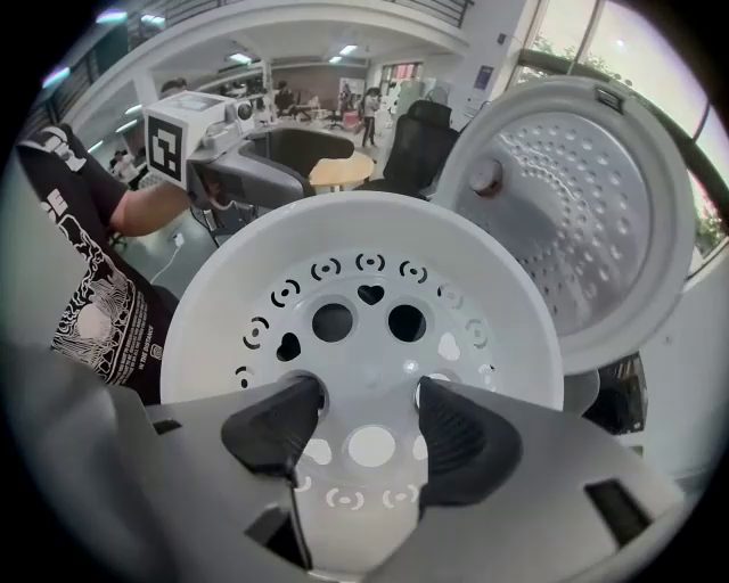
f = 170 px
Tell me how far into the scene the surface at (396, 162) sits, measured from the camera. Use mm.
approximately 1679 mm

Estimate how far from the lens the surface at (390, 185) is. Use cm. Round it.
approximately 179 cm

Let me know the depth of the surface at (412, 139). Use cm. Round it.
approximately 142 cm

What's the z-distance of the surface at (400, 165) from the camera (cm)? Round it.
approximately 168 cm

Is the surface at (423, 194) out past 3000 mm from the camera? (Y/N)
N

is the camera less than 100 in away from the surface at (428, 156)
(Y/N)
Y

